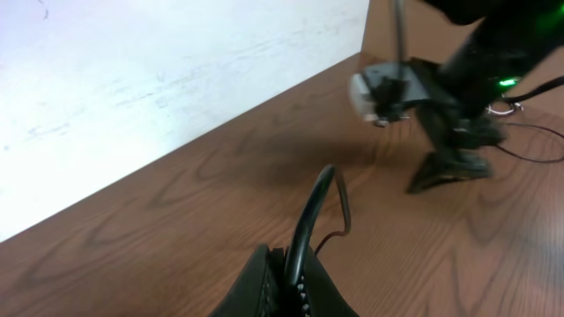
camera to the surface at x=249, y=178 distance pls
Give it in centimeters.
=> The depth is 56.7 centimeters.
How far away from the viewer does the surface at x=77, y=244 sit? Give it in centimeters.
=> Looks like 44.4 centimeters.
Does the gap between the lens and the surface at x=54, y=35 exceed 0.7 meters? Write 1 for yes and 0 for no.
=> 0
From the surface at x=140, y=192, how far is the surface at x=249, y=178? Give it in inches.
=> 8.0 inches
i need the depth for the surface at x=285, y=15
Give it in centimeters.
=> It's about 70.7 centimeters away.
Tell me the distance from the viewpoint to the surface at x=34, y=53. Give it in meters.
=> Maybe 0.379 meters.
